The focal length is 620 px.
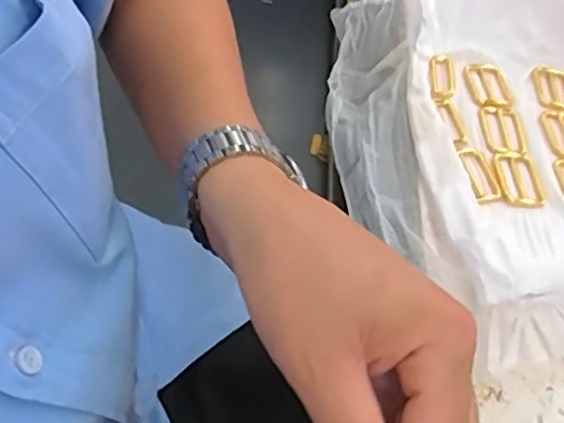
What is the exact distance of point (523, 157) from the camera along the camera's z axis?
43.6 centimetres

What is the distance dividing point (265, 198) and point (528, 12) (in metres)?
0.358

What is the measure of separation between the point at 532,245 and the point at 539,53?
198mm

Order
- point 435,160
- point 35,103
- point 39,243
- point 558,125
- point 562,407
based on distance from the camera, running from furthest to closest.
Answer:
point 558,125 → point 435,160 → point 562,407 → point 39,243 → point 35,103

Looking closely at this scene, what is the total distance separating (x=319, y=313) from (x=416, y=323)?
0.036m

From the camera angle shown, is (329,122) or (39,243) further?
(329,122)

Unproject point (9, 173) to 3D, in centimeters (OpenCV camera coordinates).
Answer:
(-9.4, -1.3, 21.8)

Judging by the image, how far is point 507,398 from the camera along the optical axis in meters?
0.328

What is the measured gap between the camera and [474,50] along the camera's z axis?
49.5cm

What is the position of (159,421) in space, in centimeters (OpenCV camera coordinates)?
(-7.2, 12.4, 37.1)

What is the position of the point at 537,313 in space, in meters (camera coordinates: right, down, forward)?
(0.139, 0.056, 0.335)

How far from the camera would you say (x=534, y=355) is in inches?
12.88

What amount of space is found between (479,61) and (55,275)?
0.371m

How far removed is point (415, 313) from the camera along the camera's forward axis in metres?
0.226

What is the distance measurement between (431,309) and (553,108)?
0.309 metres

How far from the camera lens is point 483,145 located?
439mm

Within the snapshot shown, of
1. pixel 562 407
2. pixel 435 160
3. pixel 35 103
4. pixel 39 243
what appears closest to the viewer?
pixel 35 103

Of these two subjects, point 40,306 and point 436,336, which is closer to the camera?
point 436,336

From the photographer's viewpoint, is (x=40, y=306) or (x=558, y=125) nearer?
(x=40, y=306)

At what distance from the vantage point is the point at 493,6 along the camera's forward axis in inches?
19.89

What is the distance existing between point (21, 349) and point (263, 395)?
277 millimetres

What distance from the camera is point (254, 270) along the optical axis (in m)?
0.240

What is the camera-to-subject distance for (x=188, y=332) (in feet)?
1.347
